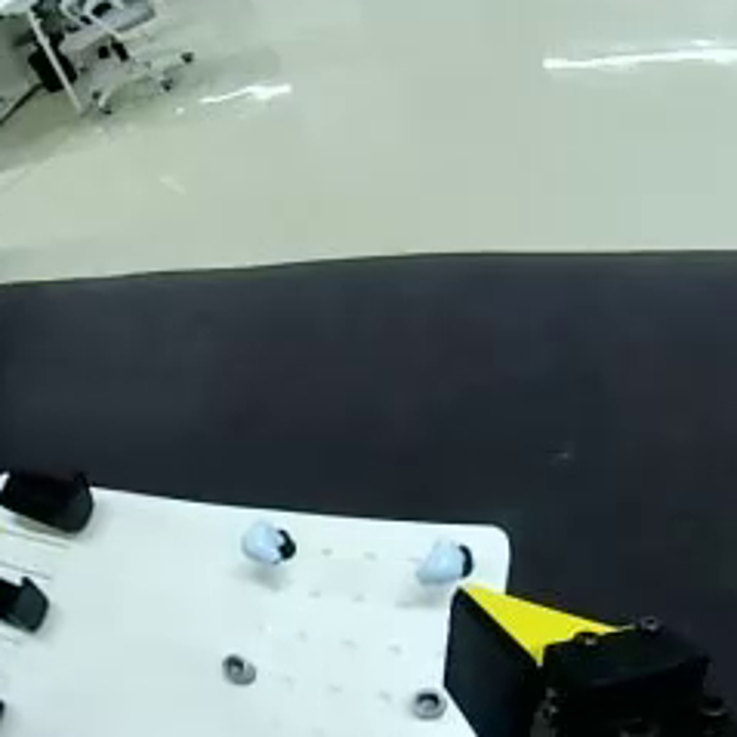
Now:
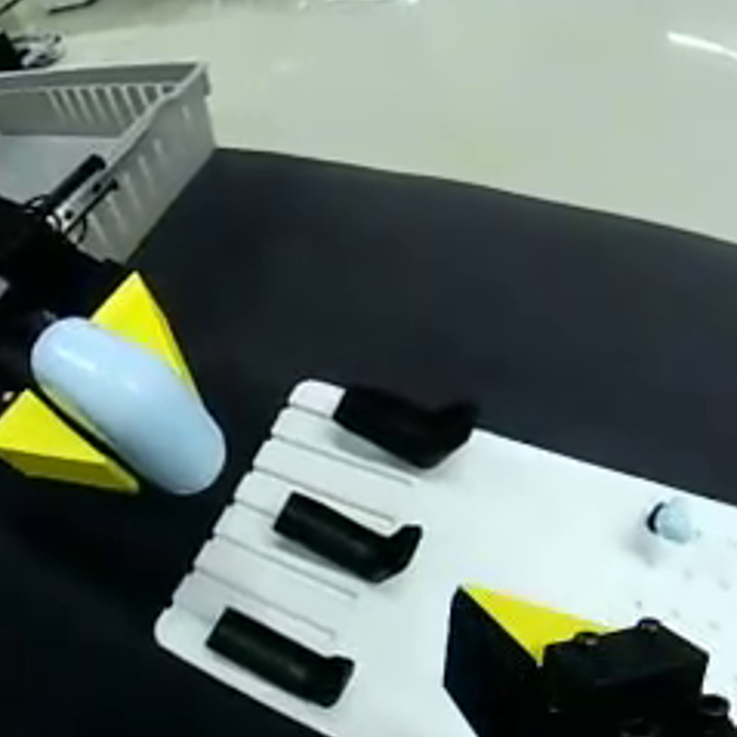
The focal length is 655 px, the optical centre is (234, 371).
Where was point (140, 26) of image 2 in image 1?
[23, 165]
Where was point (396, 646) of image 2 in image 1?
[55, 684]
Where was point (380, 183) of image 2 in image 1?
[90, 291]
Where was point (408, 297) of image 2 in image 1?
[91, 388]
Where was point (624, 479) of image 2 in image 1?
[259, 514]
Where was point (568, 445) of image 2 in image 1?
[206, 491]
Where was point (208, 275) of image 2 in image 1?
out of view
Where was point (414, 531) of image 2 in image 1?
[27, 582]
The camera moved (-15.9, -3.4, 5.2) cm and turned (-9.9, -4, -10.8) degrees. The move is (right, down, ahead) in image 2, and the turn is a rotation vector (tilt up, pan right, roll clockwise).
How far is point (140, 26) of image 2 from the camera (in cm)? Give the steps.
Same point in image 1: (23, 165)
Lens distortion: too large to triangulate
Depth by eye ≈ 286.9 cm
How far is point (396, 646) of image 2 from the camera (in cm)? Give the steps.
Same point in image 1: (55, 684)
Lens distortion: too large to triangulate
Depth by eye ≈ 25.4 cm
